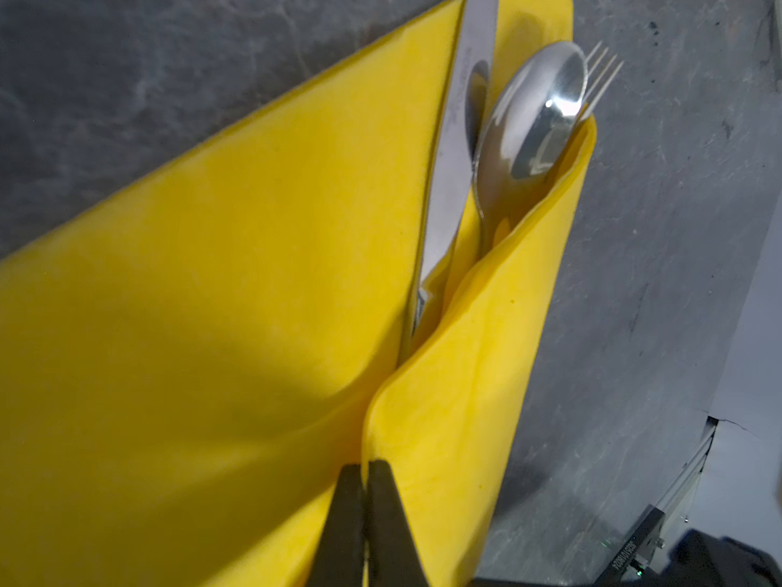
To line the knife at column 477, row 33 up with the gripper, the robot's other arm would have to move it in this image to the left.
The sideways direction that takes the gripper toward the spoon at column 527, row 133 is right.
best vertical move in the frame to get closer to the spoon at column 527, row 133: up
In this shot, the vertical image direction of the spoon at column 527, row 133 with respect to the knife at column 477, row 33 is down.
